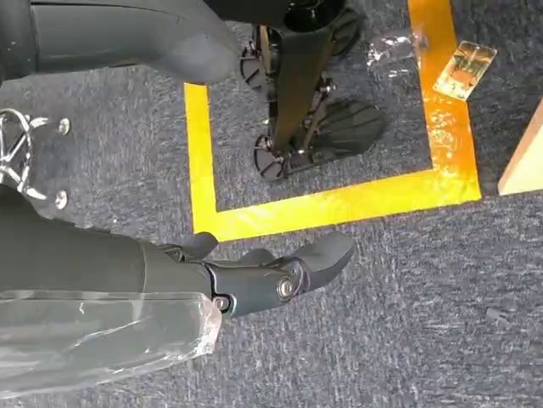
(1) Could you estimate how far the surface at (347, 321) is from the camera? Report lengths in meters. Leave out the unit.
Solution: 0.597
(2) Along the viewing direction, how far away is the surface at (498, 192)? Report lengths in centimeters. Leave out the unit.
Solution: 53.4
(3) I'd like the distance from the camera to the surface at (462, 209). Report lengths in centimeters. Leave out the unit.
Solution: 55.0
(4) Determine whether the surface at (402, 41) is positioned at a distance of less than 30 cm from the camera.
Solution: No
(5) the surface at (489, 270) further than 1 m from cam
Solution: No
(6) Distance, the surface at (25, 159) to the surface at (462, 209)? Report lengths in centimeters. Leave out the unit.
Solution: 110.4
